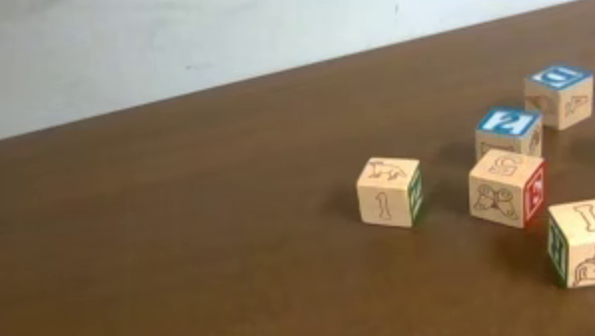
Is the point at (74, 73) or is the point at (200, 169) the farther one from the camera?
point at (74, 73)

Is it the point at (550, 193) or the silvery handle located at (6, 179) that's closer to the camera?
No silvery handle in view.

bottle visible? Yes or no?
No.

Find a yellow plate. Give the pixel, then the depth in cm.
Not found.

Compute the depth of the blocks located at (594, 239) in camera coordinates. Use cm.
31.8

